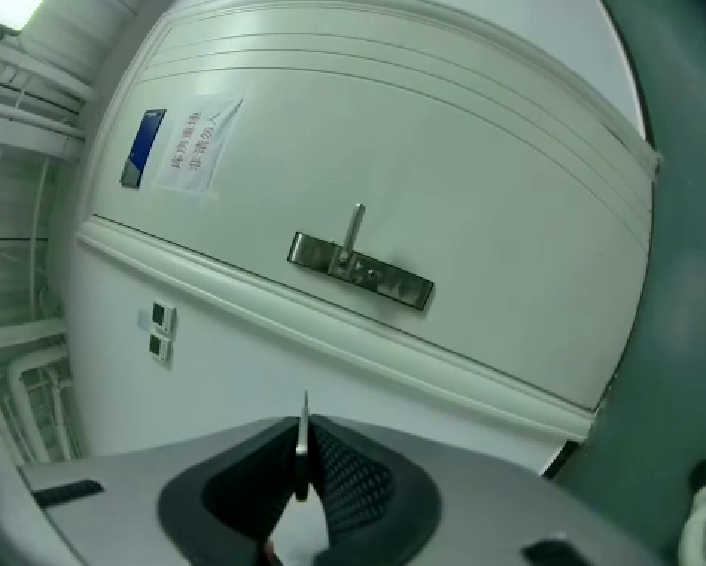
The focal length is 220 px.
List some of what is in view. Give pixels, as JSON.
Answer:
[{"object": "key", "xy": [301, 438]}]

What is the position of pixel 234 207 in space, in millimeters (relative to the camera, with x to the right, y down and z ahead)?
(-288, -196, 502)

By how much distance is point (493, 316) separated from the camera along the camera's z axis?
0.504 m

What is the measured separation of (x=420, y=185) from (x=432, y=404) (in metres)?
0.519

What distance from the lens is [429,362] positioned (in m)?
0.504

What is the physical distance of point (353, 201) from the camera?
49.8cm

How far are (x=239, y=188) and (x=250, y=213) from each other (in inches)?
3.06

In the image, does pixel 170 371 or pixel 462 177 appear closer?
pixel 462 177

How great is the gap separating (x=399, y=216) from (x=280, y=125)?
368 millimetres

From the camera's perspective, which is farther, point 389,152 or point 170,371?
point 170,371

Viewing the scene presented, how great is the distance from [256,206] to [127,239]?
19.06 inches

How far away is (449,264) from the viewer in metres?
0.501

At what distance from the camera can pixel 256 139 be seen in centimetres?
49.1

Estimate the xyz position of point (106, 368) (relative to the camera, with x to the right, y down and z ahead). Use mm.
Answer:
(-1007, 339, 544)

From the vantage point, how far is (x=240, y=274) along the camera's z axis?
0.511 m

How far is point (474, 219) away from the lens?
0.495 m

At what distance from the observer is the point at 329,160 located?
0.493 metres
